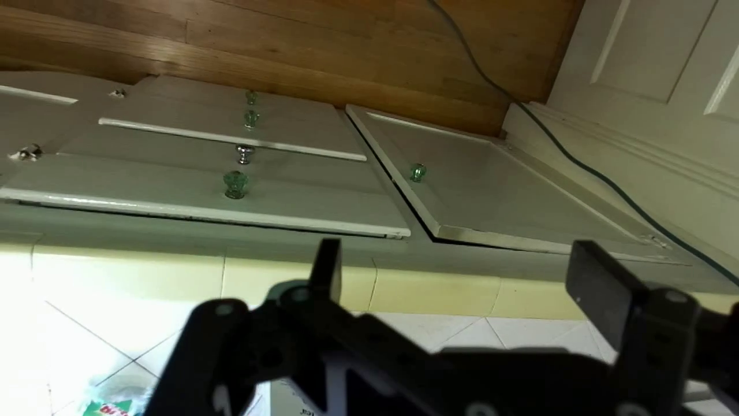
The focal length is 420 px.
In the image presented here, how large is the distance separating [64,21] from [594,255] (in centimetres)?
99.7

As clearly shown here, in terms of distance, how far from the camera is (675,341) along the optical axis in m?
0.090

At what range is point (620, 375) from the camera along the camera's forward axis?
0.078m

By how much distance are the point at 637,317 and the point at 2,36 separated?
1.072 m

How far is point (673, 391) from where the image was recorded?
2.92 inches

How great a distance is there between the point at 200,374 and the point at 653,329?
0.322 feet

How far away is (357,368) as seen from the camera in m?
0.087

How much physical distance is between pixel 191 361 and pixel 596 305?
0.123 metres

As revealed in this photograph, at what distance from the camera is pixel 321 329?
97 millimetres

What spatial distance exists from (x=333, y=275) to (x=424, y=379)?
0.197ft

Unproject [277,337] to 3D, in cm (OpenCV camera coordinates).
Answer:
(-2.5, 3.4, 11.2)

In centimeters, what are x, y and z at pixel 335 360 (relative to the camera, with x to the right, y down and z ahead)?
(-0.8, 3.3, 9.3)

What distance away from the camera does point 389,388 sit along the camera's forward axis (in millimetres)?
79

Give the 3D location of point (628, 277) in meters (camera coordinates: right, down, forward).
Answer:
(0.077, 0.021, 0.128)

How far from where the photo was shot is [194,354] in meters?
0.092

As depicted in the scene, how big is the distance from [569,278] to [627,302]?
0.124 feet

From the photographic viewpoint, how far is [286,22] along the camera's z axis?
2.918 feet

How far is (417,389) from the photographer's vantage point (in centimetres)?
7.4
